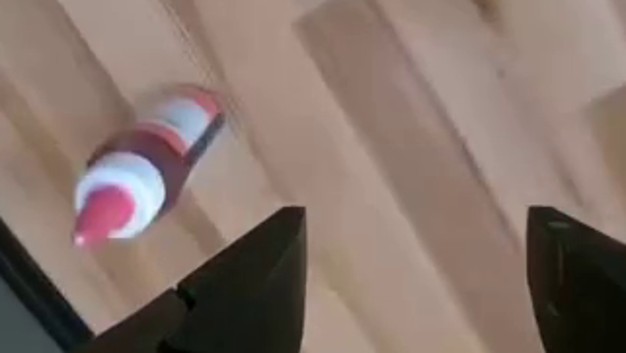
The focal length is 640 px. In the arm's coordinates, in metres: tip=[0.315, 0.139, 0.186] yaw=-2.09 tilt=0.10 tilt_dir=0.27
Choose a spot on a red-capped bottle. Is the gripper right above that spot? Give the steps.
Red-capped bottle: at (143, 162)
Going straight down, the gripper lands at: (414, 44)
Gap right in the image ≈ -0.095 m
Gap up in the image ≈ -0.028 m
Image right, in the arm's axes = (cos(yaw), sin(yaw)) = (cos(-2.09), sin(-2.09)) = (-0.496, -0.868)
Image up, in the arm's axes = (-sin(yaw), cos(yaw)) = (0.868, -0.496)
Move = gap right × image right + gap up × image up = -0.095 × (-0.496, -0.868) + (-0.028) × (0.868, -0.496) = (0.023, 0.096) m
Goal = tip + move = (0.315, 0.139) + (0.023, 0.096) = (0.338, 0.235) m
Length of the move = √(0.023² + 0.096²) = 0.099 m
Lined up (within 0.02 m)? 0.099 ≥ 0.02, so no
